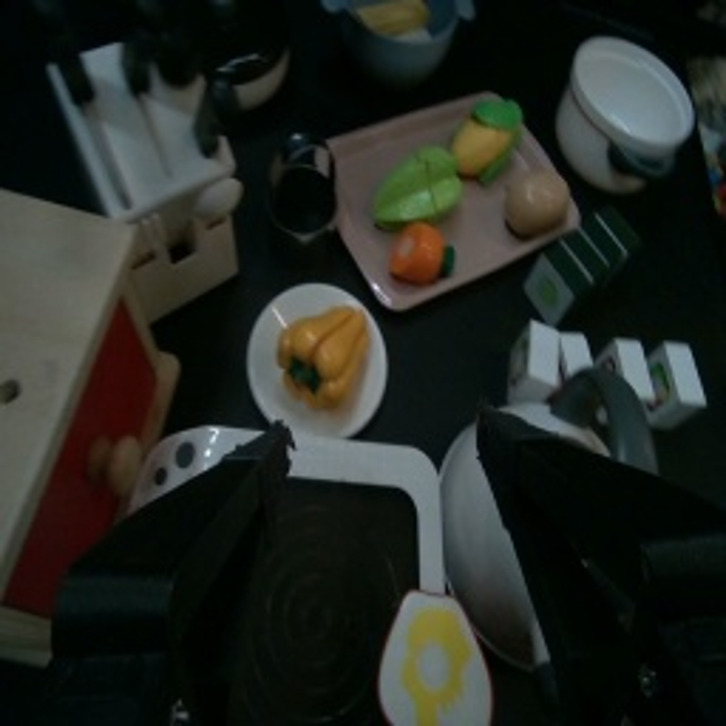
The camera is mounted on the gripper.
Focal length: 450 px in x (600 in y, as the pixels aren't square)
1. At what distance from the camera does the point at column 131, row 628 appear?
It's roughly 6.9 centimeters from the lens.
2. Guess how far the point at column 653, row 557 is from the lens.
Looks like 7.1 centimeters.
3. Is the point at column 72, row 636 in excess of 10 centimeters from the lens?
no
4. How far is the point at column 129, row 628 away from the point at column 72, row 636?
Just about 0.9 centimeters.
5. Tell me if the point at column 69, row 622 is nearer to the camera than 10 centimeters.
yes
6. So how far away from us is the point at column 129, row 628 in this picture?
Somewhere near 6.9 centimeters.
